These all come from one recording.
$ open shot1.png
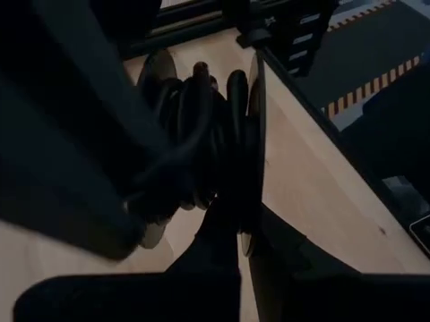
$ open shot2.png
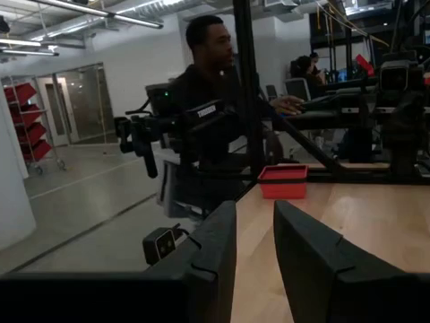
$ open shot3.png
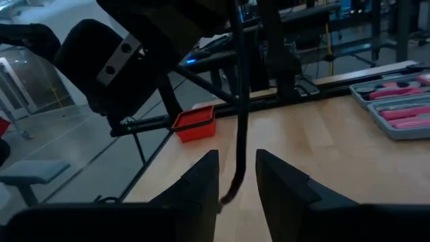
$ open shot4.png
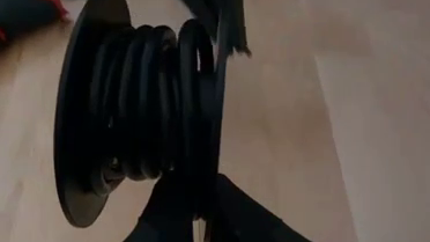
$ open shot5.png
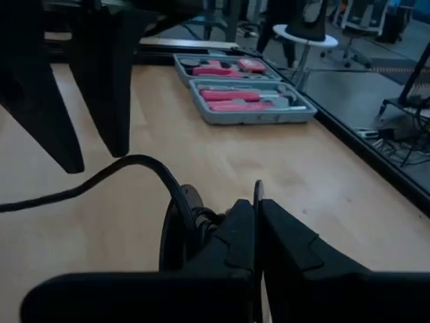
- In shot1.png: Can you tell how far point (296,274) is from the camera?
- 5.7 centimeters
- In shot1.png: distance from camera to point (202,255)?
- 6.5 centimeters
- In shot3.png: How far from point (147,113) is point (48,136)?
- 164.4 centimeters
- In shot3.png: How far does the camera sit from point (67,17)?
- 444.7 centimeters
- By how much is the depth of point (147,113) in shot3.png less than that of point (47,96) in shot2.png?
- 174.0 centimeters
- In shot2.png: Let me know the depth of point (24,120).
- 409.6 centimeters
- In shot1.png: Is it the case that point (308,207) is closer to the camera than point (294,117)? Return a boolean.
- true
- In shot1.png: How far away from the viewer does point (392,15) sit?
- 173.7 centimeters
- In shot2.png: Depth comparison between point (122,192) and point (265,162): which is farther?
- point (122,192)
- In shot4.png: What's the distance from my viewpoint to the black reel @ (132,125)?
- 9.0 centimeters
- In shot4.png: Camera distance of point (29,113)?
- 35.2 centimeters
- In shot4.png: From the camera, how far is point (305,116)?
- 28.9 centimeters
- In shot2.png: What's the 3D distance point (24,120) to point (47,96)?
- 140.4 centimeters
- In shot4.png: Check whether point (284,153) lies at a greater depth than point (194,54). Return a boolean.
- true
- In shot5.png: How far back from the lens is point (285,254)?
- 6.8 centimeters
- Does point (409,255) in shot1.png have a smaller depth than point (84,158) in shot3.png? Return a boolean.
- true
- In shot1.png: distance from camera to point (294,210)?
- 33.5 centimeters
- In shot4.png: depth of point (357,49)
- 31.0 centimeters
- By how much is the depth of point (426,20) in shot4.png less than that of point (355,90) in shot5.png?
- 266.7 centimeters
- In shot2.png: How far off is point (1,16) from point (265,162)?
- 555.0 centimeters
